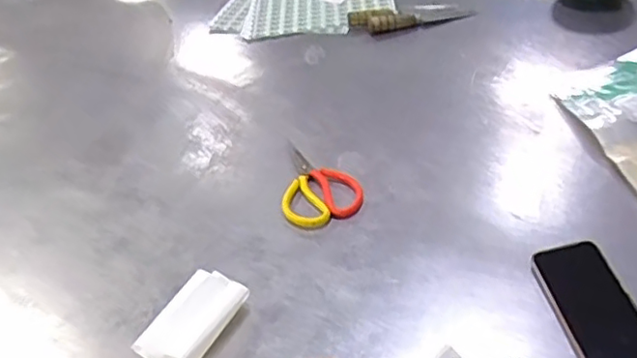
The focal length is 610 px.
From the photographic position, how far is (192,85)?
1.140m

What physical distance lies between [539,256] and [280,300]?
293 millimetres

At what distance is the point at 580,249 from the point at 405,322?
0.706 feet

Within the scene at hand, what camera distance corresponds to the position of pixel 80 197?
2.954ft

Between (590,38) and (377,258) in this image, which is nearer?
(377,258)

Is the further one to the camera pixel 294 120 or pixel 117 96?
pixel 117 96

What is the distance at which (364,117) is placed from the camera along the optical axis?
0.928 metres

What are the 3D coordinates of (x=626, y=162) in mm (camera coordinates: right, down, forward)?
(404, -23, 762)

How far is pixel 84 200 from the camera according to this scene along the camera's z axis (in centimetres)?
89.6

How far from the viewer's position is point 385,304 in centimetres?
65.4

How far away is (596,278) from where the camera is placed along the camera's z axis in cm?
62.5

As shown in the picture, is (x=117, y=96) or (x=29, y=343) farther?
(x=117, y=96)

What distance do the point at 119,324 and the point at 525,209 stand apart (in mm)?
494

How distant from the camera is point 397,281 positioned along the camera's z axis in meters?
0.677

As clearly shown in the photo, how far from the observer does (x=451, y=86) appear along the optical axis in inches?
39.00

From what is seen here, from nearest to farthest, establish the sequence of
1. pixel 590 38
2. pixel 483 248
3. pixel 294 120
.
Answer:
pixel 483 248 < pixel 294 120 < pixel 590 38

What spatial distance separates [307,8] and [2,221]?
0.696 metres

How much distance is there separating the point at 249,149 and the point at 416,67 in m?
0.327

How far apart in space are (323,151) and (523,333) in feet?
1.373

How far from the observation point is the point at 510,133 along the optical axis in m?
0.871

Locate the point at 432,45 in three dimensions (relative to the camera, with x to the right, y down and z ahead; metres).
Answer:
(0.210, -0.242, 1.110)

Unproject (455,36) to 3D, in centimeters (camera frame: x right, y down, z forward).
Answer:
(25.7, -26.6, 113.0)

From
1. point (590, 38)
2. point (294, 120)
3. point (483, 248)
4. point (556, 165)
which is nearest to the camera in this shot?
point (483, 248)
